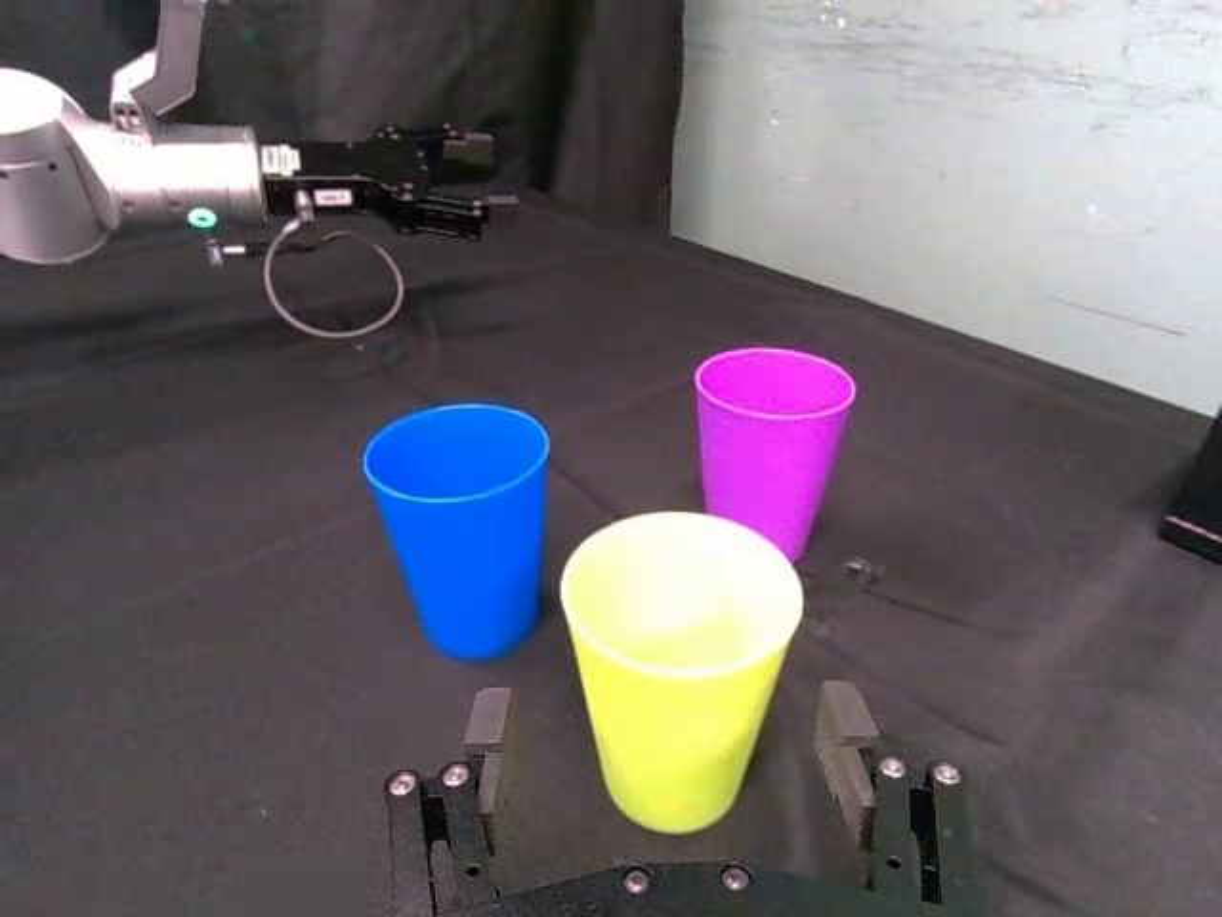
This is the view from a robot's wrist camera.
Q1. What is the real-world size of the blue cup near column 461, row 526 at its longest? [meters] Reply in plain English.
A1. Around 0.09 m, longest side.

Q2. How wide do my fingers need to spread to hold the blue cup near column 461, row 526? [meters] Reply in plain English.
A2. 0.05 m, roughly.

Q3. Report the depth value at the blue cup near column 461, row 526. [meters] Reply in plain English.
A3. I'd estimate 0.24 m.

